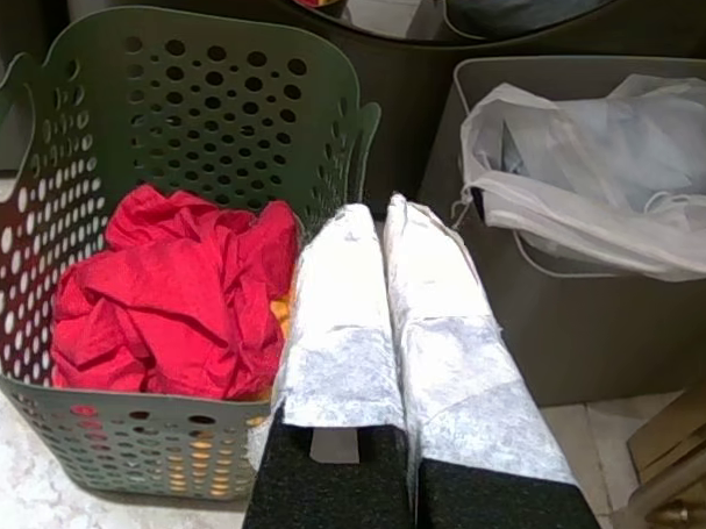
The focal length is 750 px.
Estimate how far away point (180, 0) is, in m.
0.713
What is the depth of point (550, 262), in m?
0.627
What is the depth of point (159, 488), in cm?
70.0
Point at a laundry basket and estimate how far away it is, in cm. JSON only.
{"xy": [183, 101], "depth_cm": 77.3}
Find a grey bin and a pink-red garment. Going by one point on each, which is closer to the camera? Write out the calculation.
Grey bin: pixel (612, 334), depth ≈ 71.0 cm
Pink-red garment: pixel (162, 320), depth ≈ 63.7 cm
Depths: 63.7 < 71.0
Answer: pink-red garment
